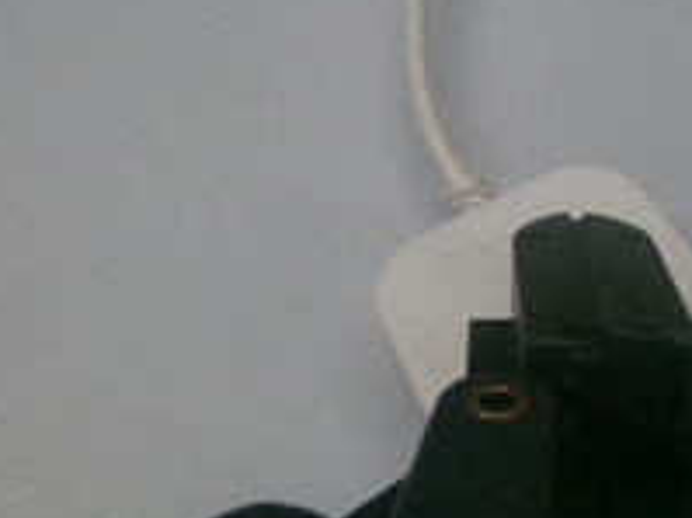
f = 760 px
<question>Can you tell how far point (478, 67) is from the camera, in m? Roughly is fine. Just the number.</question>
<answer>0.24</answer>
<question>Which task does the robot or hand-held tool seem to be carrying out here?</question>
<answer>Possibly grasping the white device</answer>
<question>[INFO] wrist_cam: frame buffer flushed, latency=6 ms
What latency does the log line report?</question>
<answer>6 ms</answer>
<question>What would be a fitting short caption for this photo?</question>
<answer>Black gripper over a white corded device</answer>
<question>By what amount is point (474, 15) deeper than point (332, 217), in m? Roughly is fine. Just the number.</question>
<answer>0.03</answer>
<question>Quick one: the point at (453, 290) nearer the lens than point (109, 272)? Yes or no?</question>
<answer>Yes.</answer>
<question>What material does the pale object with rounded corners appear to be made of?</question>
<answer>Plastic</answer>
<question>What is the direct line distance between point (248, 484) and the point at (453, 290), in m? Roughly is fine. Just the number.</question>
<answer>0.07</answer>
